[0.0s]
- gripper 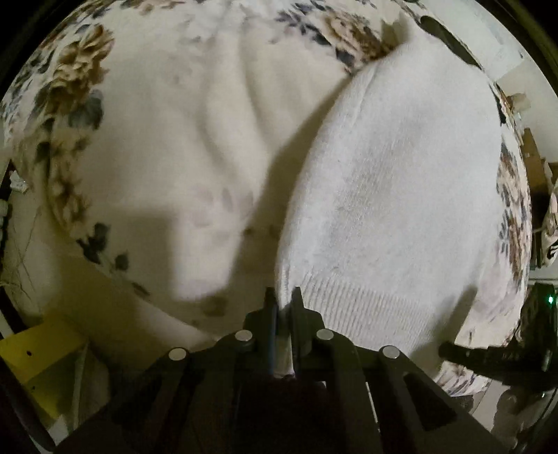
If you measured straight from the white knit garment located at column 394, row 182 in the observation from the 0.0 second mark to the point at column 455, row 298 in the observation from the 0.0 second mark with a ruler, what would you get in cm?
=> 14.2 cm
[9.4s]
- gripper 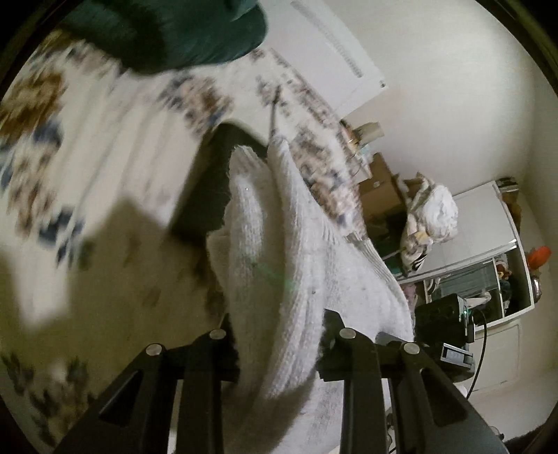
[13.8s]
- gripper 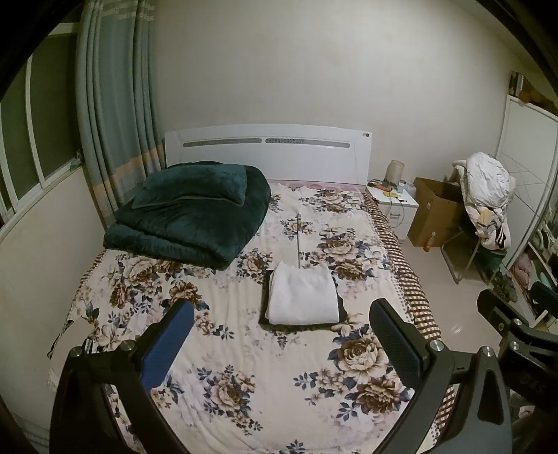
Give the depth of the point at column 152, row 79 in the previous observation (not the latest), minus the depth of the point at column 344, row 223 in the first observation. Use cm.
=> 12.9 cm
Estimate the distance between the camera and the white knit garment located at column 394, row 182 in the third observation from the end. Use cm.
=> 12.6 cm
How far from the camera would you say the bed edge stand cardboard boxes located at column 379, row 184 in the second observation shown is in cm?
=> 158.4 cm
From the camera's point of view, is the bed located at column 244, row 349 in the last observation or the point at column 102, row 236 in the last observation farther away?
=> the point at column 102, row 236 in the last observation
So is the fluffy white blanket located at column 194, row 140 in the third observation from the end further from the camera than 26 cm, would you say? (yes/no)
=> no
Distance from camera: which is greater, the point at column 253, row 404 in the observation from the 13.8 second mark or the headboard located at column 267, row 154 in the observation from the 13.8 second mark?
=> the headboard located at column 267, row 154 in the observation from the 13.8 second mark
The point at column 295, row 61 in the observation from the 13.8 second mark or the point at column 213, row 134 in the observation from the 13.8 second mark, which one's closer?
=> the point at column 295, row 61 in the observation from the 13.8 second mark
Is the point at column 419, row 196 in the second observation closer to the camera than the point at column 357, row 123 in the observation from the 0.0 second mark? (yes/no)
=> no
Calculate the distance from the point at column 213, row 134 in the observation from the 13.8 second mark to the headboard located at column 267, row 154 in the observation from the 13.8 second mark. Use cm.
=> 46.6 cm
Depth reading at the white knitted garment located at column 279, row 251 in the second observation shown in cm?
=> 9.9 cm
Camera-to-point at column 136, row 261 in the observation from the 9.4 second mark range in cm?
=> 19.5 cm
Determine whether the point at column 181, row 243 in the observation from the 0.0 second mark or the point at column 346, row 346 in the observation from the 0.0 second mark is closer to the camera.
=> the point at column 346, row 346 in the observation from the 0.0 second mark
